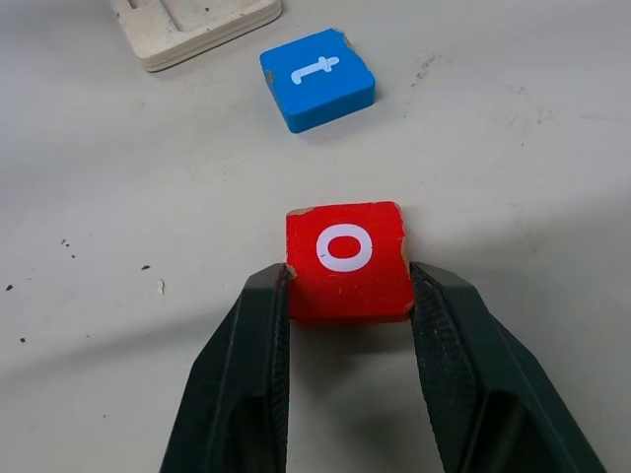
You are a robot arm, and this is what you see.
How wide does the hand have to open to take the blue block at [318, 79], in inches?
About 1.2 in across.

